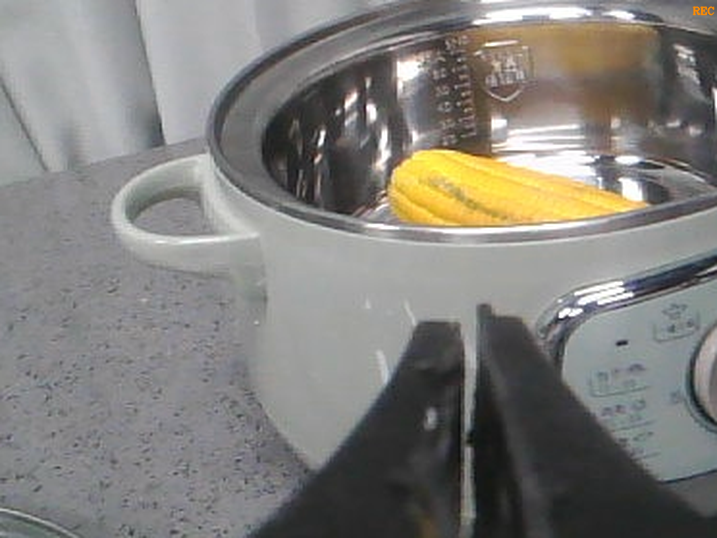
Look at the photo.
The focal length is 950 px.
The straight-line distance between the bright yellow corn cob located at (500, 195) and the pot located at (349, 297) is 4 in.
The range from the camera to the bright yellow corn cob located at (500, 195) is 15 in.
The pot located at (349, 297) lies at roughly 11 in from the camera.
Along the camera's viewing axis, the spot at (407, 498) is 3 in out.
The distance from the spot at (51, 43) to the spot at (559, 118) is 15 in.
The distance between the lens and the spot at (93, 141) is 28 in.
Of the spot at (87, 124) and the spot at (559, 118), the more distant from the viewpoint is the spot at (87, 124).
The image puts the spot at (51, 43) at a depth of 26 in.
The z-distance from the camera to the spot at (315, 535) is 3 in.
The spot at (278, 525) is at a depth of 3 in.
